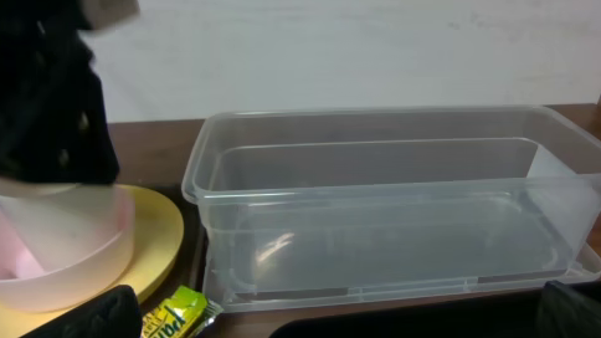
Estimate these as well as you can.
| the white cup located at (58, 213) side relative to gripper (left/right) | left |
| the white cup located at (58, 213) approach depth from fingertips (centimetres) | 17 |
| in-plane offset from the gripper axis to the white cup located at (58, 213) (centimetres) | 19 left / 7 down |
